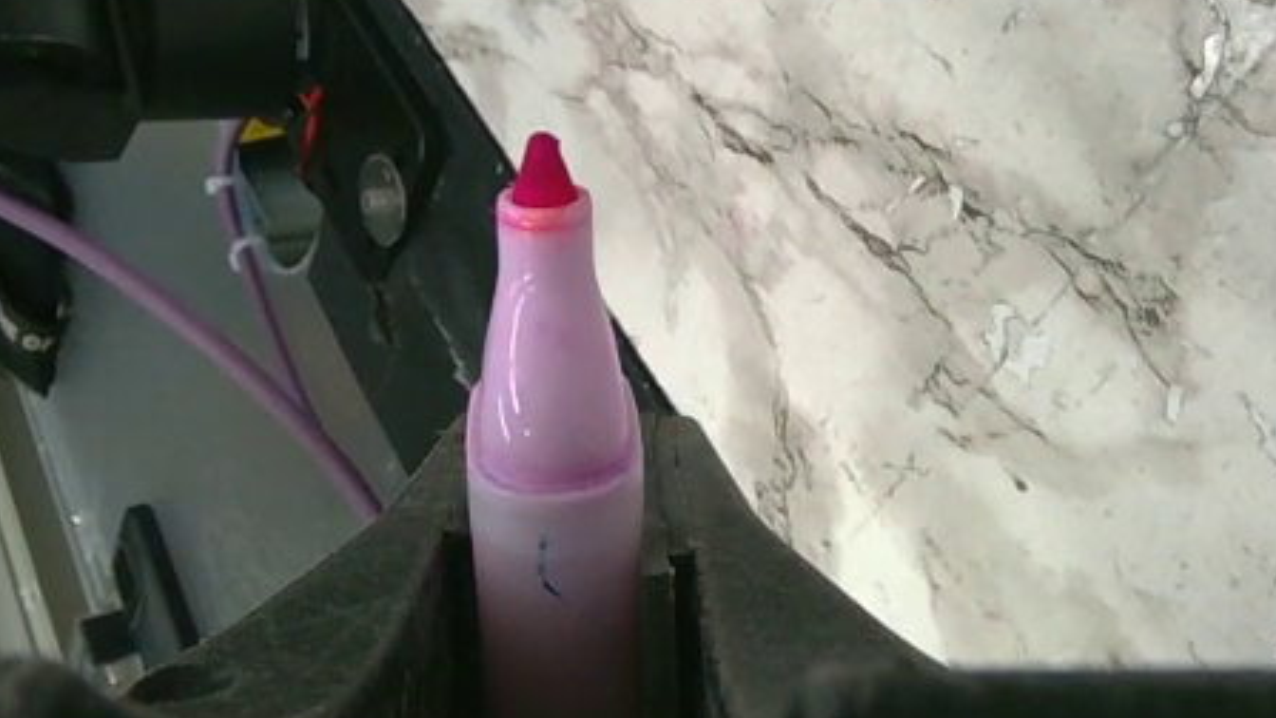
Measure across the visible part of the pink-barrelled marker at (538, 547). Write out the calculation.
Real span: about 1.4 cm
Endpoints: (474, 547), (639, 547)
Span in pixels = 639 - 474 = 165 px
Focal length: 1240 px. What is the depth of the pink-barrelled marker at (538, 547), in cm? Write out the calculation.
Distance = focal length * real span / span in pixels = 1240 * 1.4 / 165 = 10.5 cm
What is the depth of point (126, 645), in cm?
72.5
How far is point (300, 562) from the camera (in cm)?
52.0
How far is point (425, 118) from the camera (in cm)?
38.4
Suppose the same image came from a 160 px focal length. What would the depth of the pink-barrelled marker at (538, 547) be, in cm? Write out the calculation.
Distance = focal length * real span / span in pixels = 160 * 1.4 / 165 = 1.4 cm
